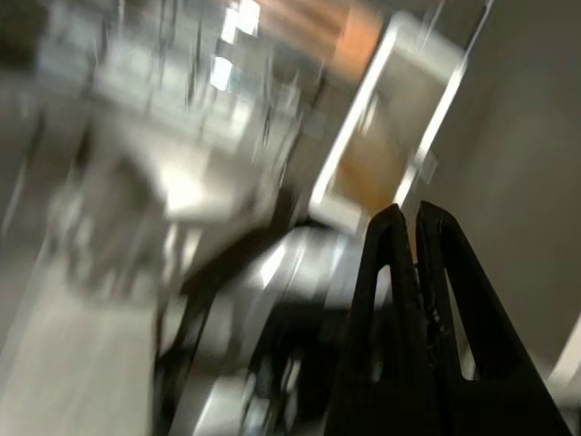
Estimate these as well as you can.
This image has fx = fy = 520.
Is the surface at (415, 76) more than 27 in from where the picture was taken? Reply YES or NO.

NO

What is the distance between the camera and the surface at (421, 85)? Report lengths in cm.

About 44 cm.

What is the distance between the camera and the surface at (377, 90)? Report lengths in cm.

It's about 43 cm away.

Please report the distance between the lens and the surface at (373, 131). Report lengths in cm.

Its depth is about 44 cm.

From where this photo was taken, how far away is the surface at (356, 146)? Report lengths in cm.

44 cm.

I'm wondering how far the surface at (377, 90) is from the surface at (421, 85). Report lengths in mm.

About 40 mm apart.

